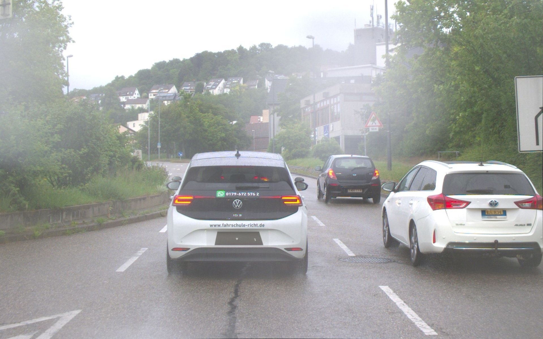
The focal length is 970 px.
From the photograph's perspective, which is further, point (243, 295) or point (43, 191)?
point (43, 191)

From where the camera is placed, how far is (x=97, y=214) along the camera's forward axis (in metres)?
19.3

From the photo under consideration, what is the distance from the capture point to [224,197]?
444 inches

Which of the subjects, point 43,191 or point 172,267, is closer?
point 172,267

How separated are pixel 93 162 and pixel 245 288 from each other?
35.5ft

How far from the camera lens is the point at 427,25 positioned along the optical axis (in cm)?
3595

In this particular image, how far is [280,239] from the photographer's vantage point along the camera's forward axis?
11.2 m

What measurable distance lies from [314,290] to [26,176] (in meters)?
7.88

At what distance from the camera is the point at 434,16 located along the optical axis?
3566cm

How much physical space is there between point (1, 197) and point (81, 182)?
17.0 ft

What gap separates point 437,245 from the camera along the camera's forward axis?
40.3ft

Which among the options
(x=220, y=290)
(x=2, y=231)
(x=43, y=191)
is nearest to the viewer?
(x=220, y=290)

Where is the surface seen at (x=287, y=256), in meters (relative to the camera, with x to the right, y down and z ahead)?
(0.21, 1.05, 11.30)

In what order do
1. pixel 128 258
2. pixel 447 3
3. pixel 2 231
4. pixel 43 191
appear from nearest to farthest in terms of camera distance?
pixel 128 258 < pixel 2 231 < pixel 43 191 < pixel 447 3

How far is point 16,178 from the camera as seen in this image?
17.2 m

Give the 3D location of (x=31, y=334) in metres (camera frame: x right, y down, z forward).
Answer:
(-2.03, 1.42, 8.25)

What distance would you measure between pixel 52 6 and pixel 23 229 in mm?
57264

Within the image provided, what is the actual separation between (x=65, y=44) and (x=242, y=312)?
67.0m

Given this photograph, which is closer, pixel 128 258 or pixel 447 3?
pixel 128 258

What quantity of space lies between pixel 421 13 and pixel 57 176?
19606 millimetres

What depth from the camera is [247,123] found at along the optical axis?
1129 centimetres

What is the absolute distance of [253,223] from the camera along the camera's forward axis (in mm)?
11222

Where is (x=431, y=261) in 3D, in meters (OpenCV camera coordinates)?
(2.07, 1.21, 12.40)
